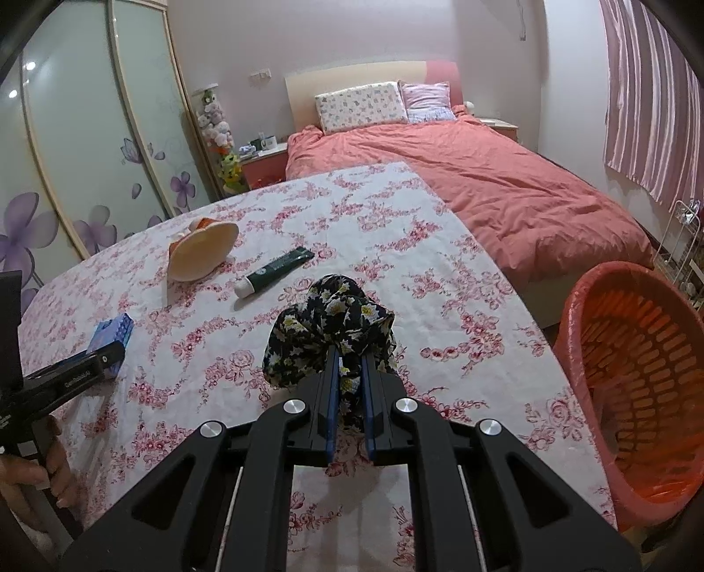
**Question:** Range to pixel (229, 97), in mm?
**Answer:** approximately 1648 mm

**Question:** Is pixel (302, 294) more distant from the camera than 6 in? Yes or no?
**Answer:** yes

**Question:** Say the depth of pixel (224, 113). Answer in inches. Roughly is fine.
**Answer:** approximately 68 in

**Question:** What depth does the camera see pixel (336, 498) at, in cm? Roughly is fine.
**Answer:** approximately 10 cm

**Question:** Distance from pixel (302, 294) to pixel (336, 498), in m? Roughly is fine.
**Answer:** approximately 0.15 m

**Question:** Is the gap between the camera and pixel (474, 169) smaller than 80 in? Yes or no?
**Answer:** yes

